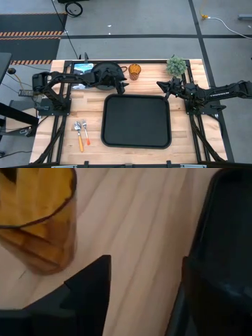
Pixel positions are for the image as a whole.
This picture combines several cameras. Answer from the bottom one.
**Do you need to move left to be aligned with the cup at column 23, row 205? (Y/N)**
Y

**The cup at column 23, row 205: how far in front of the fingers, along the direction the hand points?**
roughly 12.5 cm

